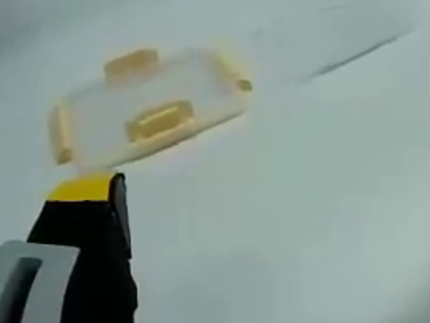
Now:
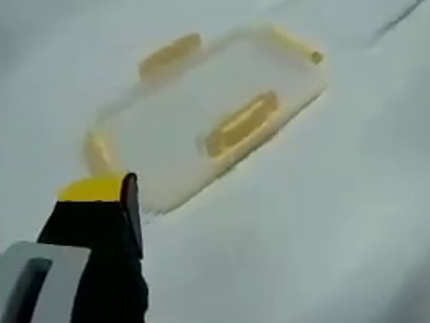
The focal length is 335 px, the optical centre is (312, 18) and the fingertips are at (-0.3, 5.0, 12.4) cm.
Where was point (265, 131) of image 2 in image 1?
[177, 132]
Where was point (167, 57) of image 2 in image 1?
[128, 63]
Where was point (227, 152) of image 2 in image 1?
[142, 141]
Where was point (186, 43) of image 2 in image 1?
[143, 55]
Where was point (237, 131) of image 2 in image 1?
[151, 126]
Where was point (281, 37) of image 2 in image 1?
[222, 63]
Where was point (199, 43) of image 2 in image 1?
[156, 57]
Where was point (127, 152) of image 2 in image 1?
[82, 130]
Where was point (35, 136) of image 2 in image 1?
[19, 105]
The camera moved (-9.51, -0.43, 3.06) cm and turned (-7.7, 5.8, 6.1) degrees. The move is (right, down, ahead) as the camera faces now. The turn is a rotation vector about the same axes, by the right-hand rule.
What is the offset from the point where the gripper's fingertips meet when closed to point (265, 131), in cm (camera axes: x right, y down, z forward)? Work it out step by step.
Same point in image 1: (177, 132)
Lens distortion: too large to triangulate
Estimated depth ≈ 22.1 cm
Right of the camera ≈ -3.2 cm
Down from the camera ≈ 7.8 cm
From the fingertips = (right, down, depth) - fingertips = (-3.2, 7.8, 22.1) - (-0.3, 5.0, 12.4) = (-2.9, 2.8, 9.7) cm
Would closing now pinch that exact spot? no
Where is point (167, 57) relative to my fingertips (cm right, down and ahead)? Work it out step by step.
Same point in image 1: (128, 63)
Lens distortion: too large to triangulate
Estimated depth ≈ 26.0 cm
Right of the camera ≈ -12.1 cm
Down from the camera ≈ 3.2 cm
From the fingertips = (right, down, depth) - fingertips = (-12.1, 3.2, 26.0) - (-0.3, 5.0, 12.4) = (-11.8, -1.8, 13.6) cm
Would closing now pinch that exact spot? no
